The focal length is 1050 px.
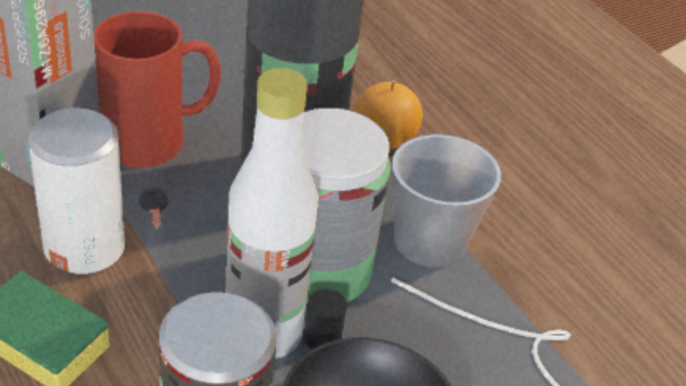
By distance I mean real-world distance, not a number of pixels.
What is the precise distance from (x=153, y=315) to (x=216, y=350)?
0.173 metres

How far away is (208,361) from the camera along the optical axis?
2.060 ft

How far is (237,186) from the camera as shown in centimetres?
68.9

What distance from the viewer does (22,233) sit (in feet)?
2.771

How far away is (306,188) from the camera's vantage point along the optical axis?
26.99 inches

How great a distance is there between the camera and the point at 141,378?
74.8 centimetres

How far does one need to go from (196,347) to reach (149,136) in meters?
0.310

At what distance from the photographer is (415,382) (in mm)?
755

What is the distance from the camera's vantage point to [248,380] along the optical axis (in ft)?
2.068

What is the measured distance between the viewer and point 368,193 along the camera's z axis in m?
0.746

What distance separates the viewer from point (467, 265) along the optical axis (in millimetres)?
870

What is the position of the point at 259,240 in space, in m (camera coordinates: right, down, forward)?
(-0.055, 0.031, 0.692)

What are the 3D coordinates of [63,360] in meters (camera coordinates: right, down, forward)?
(-0.196, 0.118, 0.718)

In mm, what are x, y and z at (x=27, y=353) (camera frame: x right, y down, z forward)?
(-223, 114, 720)
